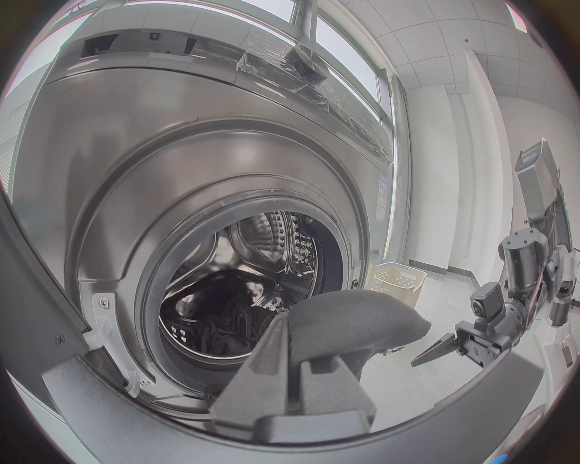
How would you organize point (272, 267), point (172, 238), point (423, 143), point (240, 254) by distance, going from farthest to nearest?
point (423, 143), point (272, 267), point (240, 254), point (172, 238)

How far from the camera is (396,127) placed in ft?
5.279

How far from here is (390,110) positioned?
62.84 inches

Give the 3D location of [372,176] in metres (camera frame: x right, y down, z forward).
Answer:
(0.165, -0.110, 0.279)

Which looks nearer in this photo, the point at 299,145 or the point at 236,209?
the point at 236,209

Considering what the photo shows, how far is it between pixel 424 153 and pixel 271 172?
254.2 centimetres

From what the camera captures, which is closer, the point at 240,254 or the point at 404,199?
the point at 240,254

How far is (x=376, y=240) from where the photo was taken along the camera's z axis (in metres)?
0.340

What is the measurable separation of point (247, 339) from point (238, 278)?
20.3cm

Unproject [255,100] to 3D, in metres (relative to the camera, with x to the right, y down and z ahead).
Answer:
(-0.033, -0.126, 0.121)

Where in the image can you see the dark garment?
(356,320)

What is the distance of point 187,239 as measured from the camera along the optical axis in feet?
0.379

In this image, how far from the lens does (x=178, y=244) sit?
0.365 ft

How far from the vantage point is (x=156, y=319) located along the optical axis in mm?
103

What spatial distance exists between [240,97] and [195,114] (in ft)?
0.147

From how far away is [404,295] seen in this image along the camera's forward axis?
540mm

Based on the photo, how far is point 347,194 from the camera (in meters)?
0.241

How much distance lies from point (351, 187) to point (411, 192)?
2.241 m
